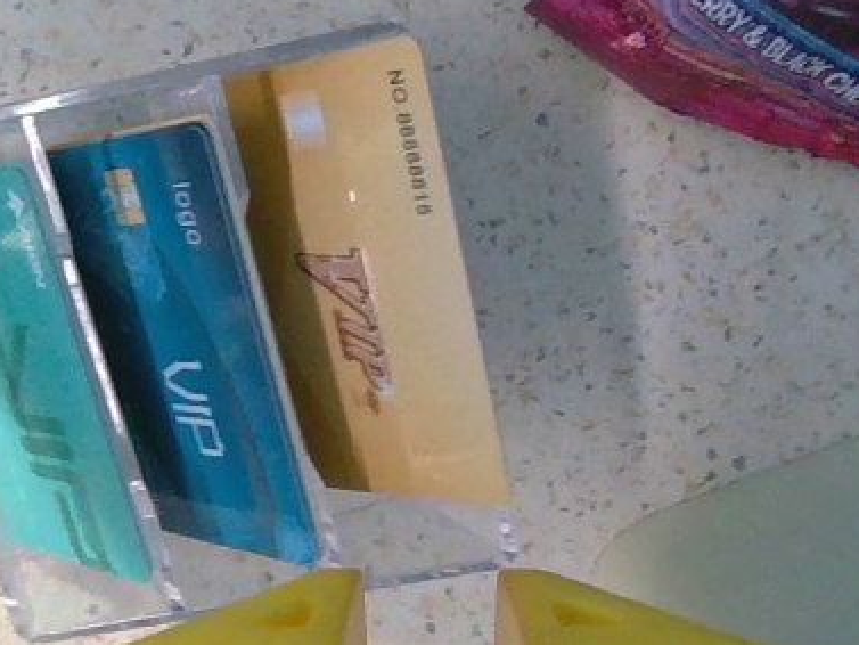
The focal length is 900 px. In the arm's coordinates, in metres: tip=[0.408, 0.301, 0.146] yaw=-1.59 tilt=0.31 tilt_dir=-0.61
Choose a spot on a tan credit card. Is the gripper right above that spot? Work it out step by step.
Tan credit card: pixel (352, 219)
Going straight down, the gripper lands at: (353, 382)
Gap right in the picture ≈ 0.000 m
Gap up in the picture ≈ 0.031 m
Picture right, in the arm's axes = (cos(yaw), sin(yaw)) = (cos(-1.59), sin(-1.59)) = (-0.019, -1.000)
Picture up, in the arm's axes = (-sin(yaw), cos(yaw)) = (1.000, -0.019)
Move = gap right * picture right + gap up * picture up = 0.000 * (-0.019, -1.000) + 0.031 * (1.000, -0.019) = (0.031, -0.001) m
Goal = tip + move = (0.408, 0.301) + (0.031, -0.001) = (0.439, 0.300) m
Distance to move = sqrt(0.031^2 + (-0.001)^2) = 0.031 m
Lined up (within 0.02 m)? 0.031 >= 0.02, so no
